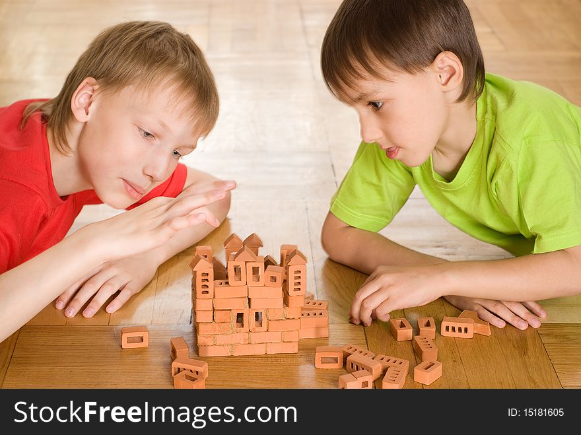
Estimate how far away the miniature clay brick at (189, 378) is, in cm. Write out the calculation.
Endpoints: (172, 380), (205, 380)
True span ~ 3.4 cm
Span in the image = 205 - 172 = 33 px
Focal length ~ 1520 px
Distance from the camera = focal length * true span / span in the image = 1520 * 3.4 / 33 = 156.6 cm
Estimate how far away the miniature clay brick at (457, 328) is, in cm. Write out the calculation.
Endpoints: (440, 327), (473, 329)
True span ~ 3.8 cm
Span in the image = sqrt((473 - 440)**2 + (329 - 327)**2) = 33 px
Distance from the camera = focal length * true span / span in the image = 1520 * 3.8 / 33 = 175.0 cm
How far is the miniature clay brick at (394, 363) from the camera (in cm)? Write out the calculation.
Endpoints: (373, 359), (409, 367)
True span ~ 4.0 cm
Span in the image = sqrt((409 - 373)**2 + (367 - 359)**2) = 37 px
Distance from the camera = focal length * true span / span in the image = 1520 * 4.0 / 37 = 164.3 cm
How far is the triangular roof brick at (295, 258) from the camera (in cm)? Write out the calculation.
Endpoints: (286, 258), (306, 258)
True span ~ 2.2 cm
Span in the image = 306 - 286 = 20 px
Distance from the camera = focal length * true span / span in the image = 1520 * 2.2 / 20 = 167.2 cm
